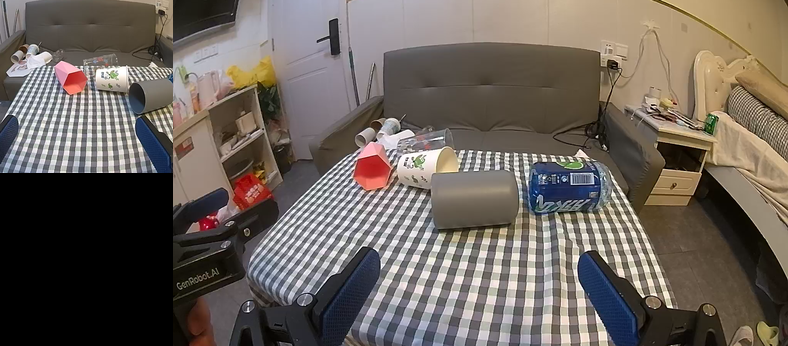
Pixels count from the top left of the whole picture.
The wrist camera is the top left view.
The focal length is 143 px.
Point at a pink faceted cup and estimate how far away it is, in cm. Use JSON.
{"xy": [71, 77], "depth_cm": 34.9}
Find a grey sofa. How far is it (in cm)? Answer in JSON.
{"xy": [89, 33], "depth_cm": 115.6}
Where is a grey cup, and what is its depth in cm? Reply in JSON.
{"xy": [151, 96], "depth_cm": 26.2}
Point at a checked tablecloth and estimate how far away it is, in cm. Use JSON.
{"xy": [77, 137], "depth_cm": 25.0}
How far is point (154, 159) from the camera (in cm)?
7.1
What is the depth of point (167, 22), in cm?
116.3
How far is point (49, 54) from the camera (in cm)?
103.8
